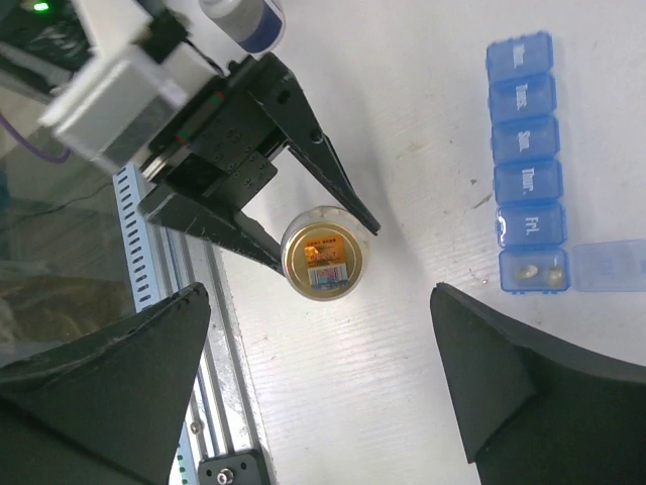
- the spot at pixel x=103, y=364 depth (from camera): 3.0 inches
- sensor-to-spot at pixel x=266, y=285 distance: 13.8 inches
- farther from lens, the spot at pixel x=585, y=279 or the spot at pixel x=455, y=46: the spot at pixel x=455, y=46
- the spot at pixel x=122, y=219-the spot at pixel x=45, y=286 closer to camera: the spot at pixel x=122, y=219
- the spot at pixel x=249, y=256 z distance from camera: 9.2 inches
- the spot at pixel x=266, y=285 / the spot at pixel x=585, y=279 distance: 9.5 inches
